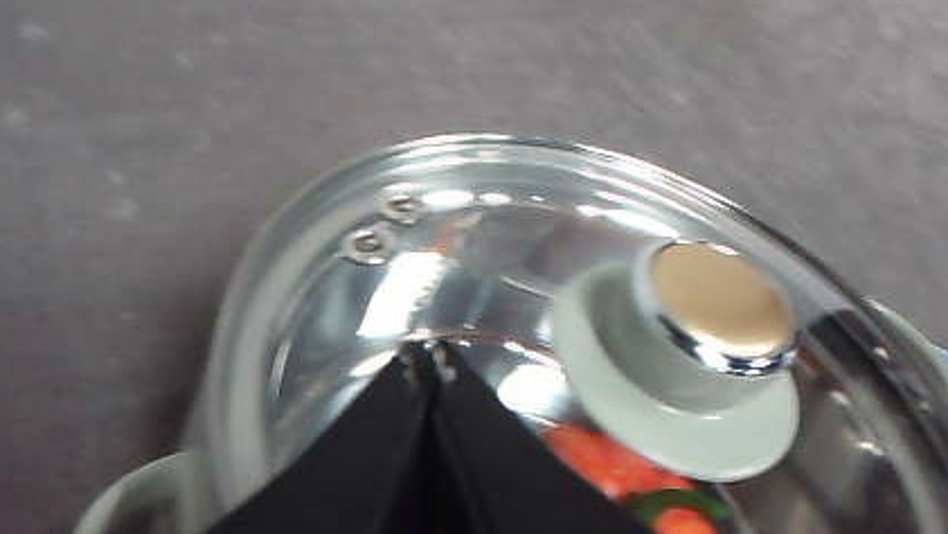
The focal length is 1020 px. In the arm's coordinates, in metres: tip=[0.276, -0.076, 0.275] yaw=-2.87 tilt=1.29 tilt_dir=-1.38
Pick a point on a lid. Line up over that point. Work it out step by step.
Lid: at (483, 239)
Where the gripper would land: below the image
Offset right in the image ≈ 0.054 m
Offset up in the image ≈ 0.191 m
Image right, in the arm's axes = (cos(yaw), sin(yaw)) = (cos(-2.87), sin(-2.87)) = (-0.963, -0.268)
Image up, in the arm's axes = (-sin(yaw), cos(yaw)) = (0.268, -0.963)
Move = offset right * image right + offset up * image up = 0.054 * (-0.963, -0.268) + 0.191 * (0.268, -0.963) = (-0.001, -0.198) m
New position = tip + move = (0.276, -0.076) + (-0.001, -0.198) = (0.275, -0.274) m
Distance to move = sqrt((-0.001)^2 + (-0.198)^2) = 0.198 m
Lined up already (within 0.02 m)? 0.198 >= 0.02, so no
